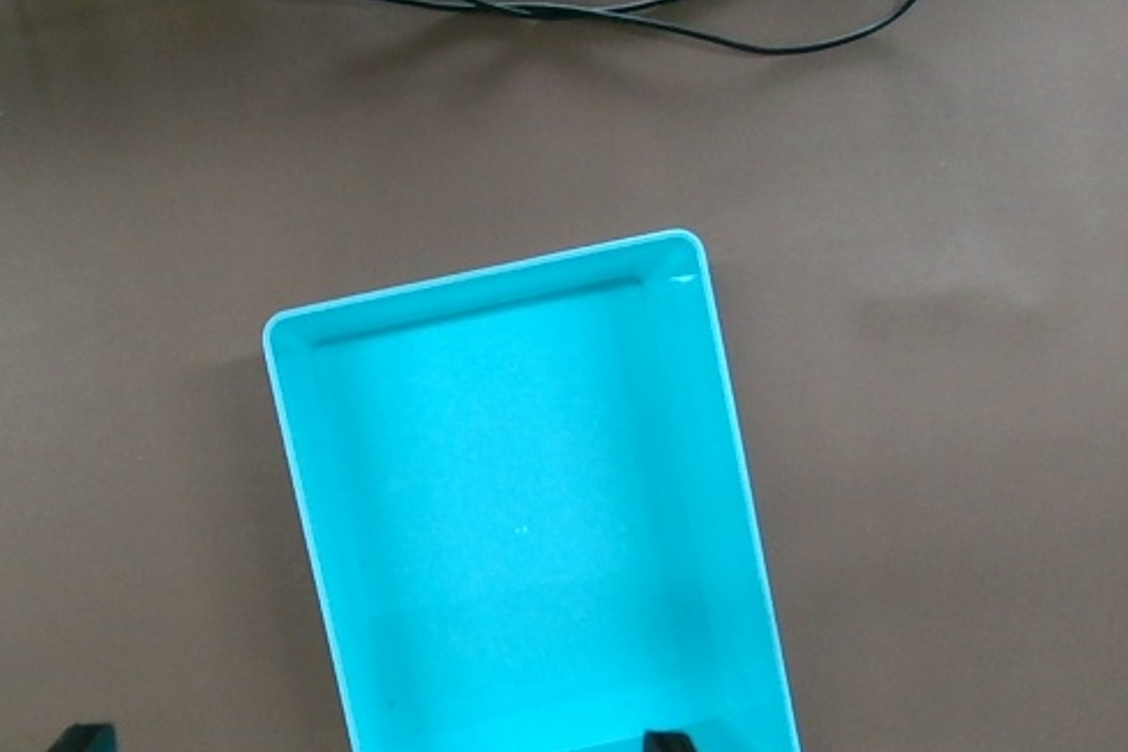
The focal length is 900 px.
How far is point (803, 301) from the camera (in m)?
0.581
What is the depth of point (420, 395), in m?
0.579
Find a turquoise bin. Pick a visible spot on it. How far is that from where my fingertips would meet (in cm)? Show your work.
Where the fingertips would meet: pixel (387, 750), depth ≈ 16.4 cm
Turquoise bin: pixel (520, 474), depth ≈ 58.1 cm
Ahead = object depth - fingertip depth = 58.1 - 16.4 = 41.7 cm
Right of the fingertips ≈ 5.9 cm
Down from the fingertips ≈ -2.8 cm
Straight-line distance = sqrt(ahead^2 + right^2 + down^2) = sqrt(41.7^2 + 5.9^2 + (-2.8)^2) = 42.2 cm
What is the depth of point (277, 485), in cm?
58.1
